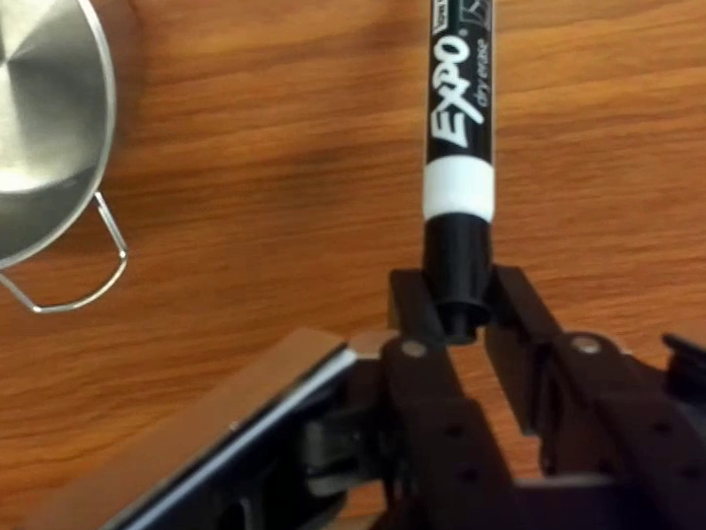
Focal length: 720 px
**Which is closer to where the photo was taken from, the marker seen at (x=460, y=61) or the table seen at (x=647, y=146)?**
marker

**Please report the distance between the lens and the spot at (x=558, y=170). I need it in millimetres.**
280

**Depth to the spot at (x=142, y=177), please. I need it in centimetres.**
26.0

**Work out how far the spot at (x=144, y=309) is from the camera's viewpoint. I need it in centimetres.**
28.0

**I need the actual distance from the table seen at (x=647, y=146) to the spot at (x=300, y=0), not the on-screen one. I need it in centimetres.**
14.4

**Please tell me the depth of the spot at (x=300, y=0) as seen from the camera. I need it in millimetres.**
243

